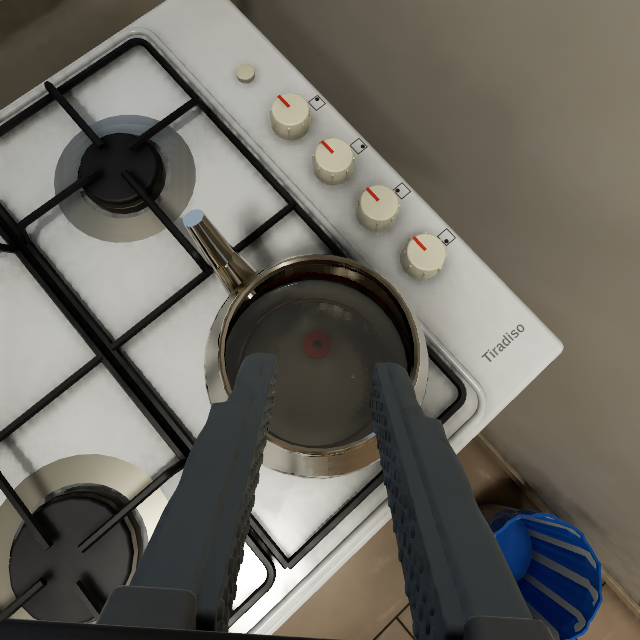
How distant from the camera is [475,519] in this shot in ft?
0.301

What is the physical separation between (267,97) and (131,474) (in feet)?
1.185

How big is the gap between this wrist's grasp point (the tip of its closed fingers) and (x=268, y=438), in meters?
0.084

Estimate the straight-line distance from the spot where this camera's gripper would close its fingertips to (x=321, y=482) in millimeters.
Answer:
245

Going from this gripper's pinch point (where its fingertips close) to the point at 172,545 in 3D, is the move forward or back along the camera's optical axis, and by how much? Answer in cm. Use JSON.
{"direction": "back", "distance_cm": 8.8}

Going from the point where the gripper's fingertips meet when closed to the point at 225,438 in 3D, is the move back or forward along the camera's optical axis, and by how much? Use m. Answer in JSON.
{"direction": "back", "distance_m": 0.056}

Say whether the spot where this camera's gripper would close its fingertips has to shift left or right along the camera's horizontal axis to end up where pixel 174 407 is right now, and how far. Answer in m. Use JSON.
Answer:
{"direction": "left", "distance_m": 0.123}

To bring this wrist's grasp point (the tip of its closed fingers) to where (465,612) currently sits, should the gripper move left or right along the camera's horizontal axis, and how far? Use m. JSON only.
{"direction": "right", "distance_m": 0.021}

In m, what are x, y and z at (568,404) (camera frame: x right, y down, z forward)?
(0.382, 0.130, 0.725)

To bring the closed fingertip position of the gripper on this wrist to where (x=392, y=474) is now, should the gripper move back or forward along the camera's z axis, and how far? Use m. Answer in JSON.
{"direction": "back", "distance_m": 0.052}

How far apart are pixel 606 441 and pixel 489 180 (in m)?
0.458

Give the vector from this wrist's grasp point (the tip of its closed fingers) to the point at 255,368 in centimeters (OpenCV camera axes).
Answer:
(-2.2, -0.6, -1.8)

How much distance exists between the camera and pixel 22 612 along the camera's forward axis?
35.6 cm

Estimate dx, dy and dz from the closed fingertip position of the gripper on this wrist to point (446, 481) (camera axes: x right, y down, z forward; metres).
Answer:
(0.026, 0.014, -0.065)

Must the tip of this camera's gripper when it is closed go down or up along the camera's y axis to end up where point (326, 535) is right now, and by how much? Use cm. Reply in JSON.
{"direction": "down", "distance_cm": 14.8}

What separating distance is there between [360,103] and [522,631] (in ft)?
2.096

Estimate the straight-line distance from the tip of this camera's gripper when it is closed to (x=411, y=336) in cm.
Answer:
10.0

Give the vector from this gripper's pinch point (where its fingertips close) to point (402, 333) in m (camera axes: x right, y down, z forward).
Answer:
(0.060, -0.011, 0.181)

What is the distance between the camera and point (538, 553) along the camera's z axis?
1.165 meters

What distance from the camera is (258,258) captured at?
42.1 cm
